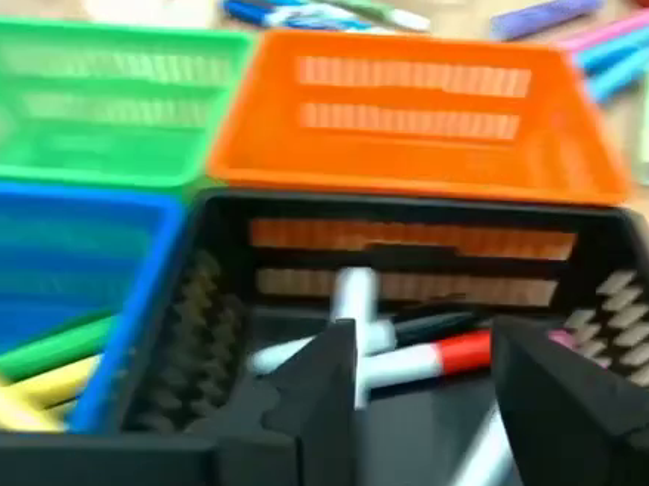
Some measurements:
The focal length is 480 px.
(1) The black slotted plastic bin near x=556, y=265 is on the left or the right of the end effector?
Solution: right
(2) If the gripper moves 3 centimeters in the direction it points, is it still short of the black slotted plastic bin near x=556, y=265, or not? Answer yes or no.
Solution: yes
